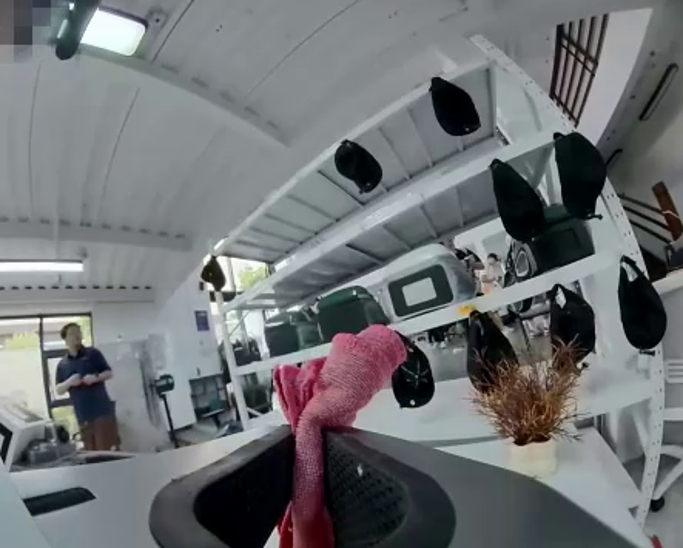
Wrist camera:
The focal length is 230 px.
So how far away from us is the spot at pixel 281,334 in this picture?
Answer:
Around 1.21 m
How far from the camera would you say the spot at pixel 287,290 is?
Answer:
Around 1.45 m
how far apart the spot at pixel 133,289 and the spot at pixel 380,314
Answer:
Around 4.60 m
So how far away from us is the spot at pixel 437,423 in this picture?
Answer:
Around 0.73 m
